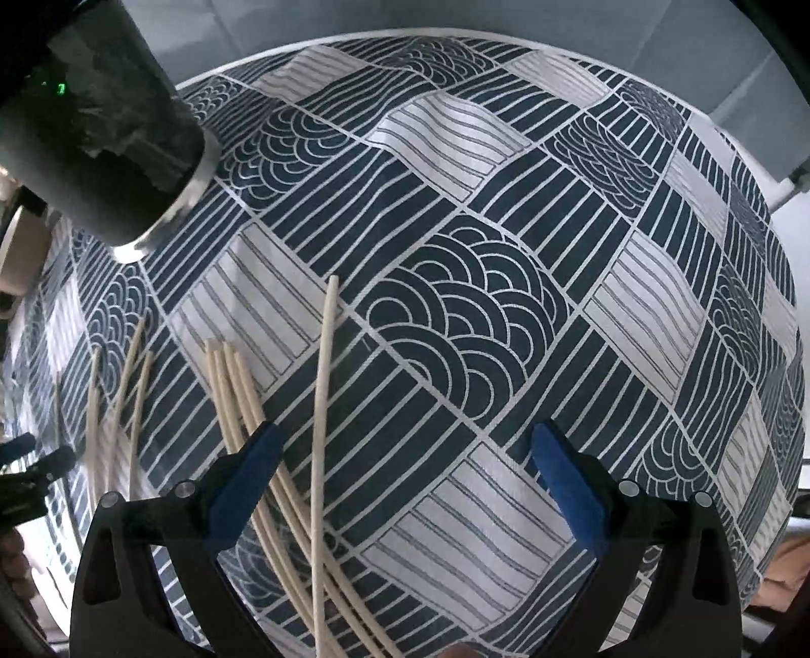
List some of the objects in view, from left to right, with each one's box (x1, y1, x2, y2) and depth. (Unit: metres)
patterned tablecloth: [4, 35, 804, 656], 0.135 m
thin wooden stick: [206, 343, 347, 658], 0.108 m

